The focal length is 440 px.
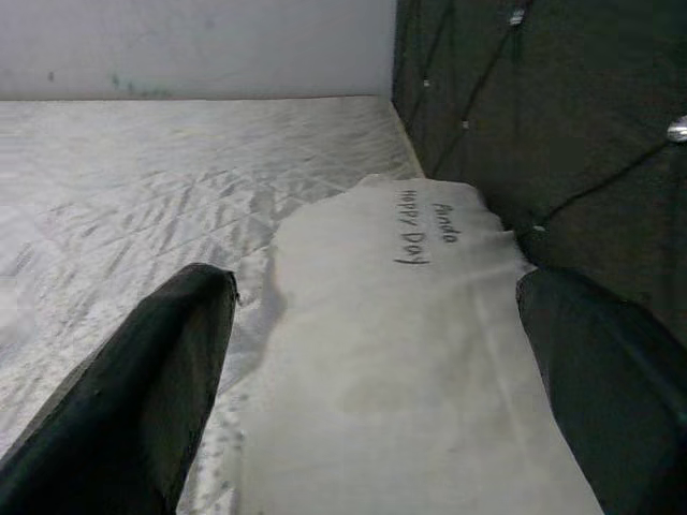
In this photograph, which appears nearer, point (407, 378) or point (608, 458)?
point (608, 458)

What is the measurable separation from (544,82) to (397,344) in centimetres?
31.3

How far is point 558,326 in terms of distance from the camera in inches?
3.42

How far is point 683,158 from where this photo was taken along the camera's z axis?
28.3 cm

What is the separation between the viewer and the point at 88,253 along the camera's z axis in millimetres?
735

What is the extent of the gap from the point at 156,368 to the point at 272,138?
1085mm

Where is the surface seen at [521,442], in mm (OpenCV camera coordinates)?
(116, 122, 280)

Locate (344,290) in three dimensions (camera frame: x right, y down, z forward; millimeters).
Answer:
(2, 35, 420)

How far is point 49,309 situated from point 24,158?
0.592 metres

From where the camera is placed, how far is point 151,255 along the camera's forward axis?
2.390 ft

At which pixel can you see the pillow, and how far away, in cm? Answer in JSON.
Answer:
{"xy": [408, 355], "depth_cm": 34.1}

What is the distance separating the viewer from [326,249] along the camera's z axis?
491 mm

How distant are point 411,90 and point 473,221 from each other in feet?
2.060

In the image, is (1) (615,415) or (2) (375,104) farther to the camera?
(2) (375,104)

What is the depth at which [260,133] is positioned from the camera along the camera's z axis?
1120 mm

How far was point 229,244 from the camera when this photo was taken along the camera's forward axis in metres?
0.752

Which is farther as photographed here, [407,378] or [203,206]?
[203,206]

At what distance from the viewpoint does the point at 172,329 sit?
0.230 ft
